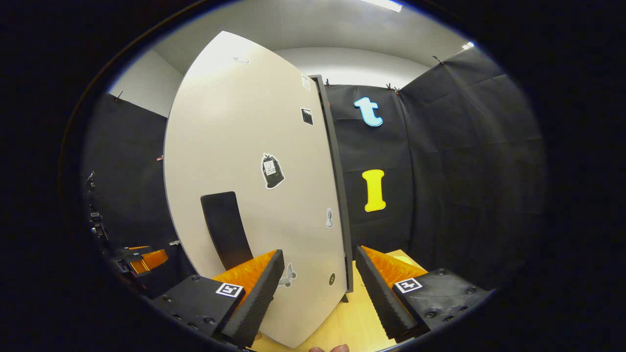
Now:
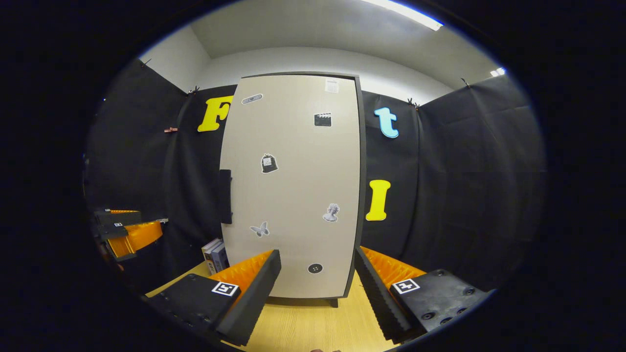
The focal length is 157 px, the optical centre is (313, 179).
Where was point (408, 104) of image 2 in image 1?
[387, 90]
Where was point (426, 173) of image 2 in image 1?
[418, 155]
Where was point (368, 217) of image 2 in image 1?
[367, 208]
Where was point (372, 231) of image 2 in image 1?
[374, 222]
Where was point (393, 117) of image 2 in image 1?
[374, 105]
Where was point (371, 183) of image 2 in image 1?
[364, 174]
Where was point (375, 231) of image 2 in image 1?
[377, 221]
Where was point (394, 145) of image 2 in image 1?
[381, 133]
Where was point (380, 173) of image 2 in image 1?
[371, 163]
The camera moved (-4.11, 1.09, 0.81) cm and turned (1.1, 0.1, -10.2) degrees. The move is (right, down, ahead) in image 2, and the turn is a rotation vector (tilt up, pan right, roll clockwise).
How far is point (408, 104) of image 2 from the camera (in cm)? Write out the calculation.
In image 1: (387, 90)
Lens distortion: too large to triangulate
Depth: about 91.1 cm
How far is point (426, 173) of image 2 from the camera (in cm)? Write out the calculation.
In image 1: (418, 155)
Lens distortion: too large to triangulate
Depth: about 80.6 cm
